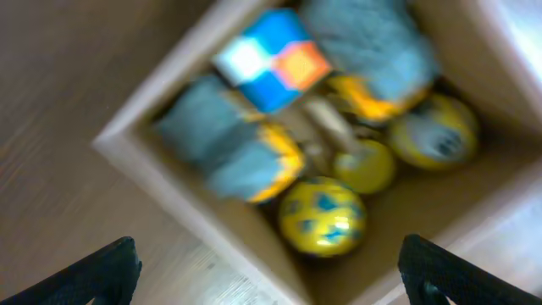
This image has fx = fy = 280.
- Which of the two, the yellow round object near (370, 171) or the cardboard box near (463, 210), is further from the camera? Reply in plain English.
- Looking at the yellow round object near (370, 171) and the cardboard box near (463, 210), the one further back is the yellow round object.
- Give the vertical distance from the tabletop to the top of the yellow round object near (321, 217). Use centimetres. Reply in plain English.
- Measured up from the tabletop, the highest point of the yellow round object near (321, 217) is at 6.8 cm.
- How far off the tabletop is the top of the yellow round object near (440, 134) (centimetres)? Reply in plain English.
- The top of the yellow round object near (440, 134) is 5.7 cm above the tabletop.
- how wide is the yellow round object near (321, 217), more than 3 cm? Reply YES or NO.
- YES
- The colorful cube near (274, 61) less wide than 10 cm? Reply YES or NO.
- YES
